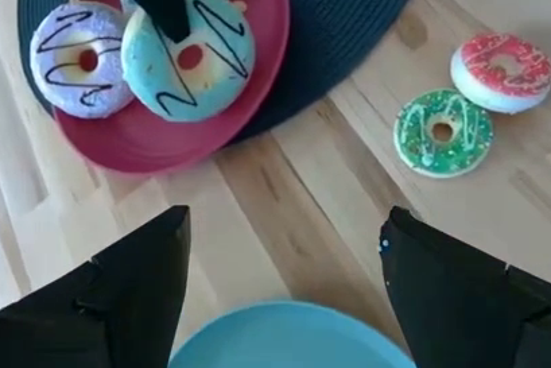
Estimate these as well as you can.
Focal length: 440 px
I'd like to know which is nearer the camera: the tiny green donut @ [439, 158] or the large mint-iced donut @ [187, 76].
tiny green donut
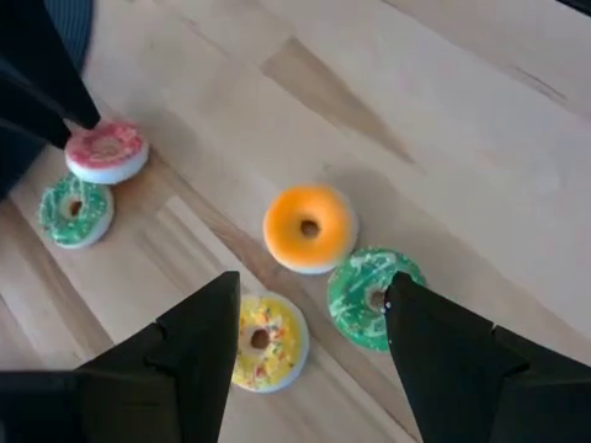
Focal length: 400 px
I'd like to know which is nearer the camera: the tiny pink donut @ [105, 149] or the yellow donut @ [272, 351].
yellow donut
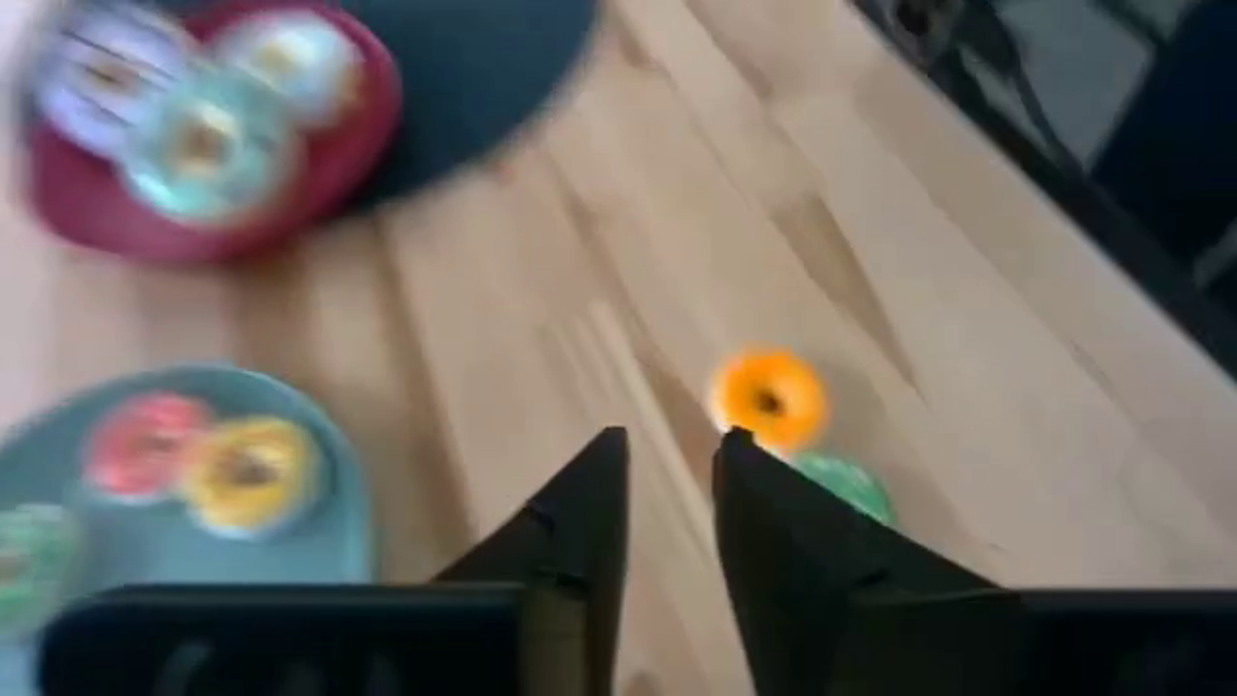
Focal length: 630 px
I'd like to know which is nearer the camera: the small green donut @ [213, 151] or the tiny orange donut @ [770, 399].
tiny orange donut
